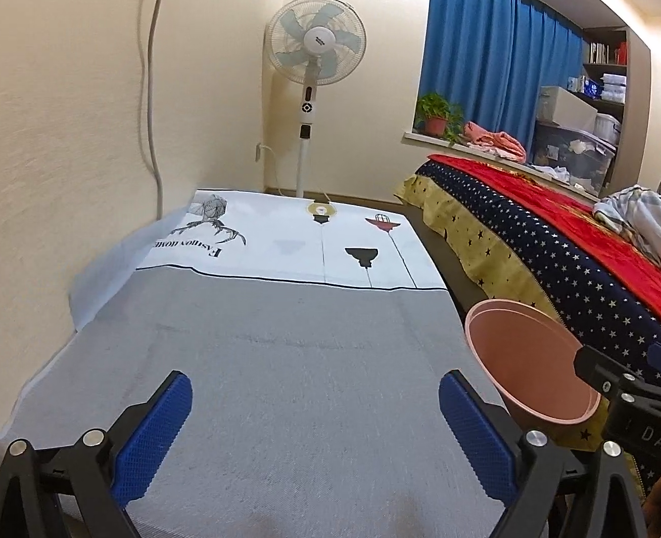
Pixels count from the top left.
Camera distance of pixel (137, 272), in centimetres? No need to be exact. Estimated at 39 centimetres.
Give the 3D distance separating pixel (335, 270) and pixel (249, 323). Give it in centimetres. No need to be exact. About 17 centimetres apart.
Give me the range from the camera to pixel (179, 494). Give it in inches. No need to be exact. Pixel (179, 494) sits about 6 inches away.
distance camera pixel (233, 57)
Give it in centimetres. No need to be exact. It's roughly 71 centimetres from the lens.
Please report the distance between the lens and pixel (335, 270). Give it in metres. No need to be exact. I'd say 0.47 metres.
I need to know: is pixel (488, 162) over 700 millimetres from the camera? yes
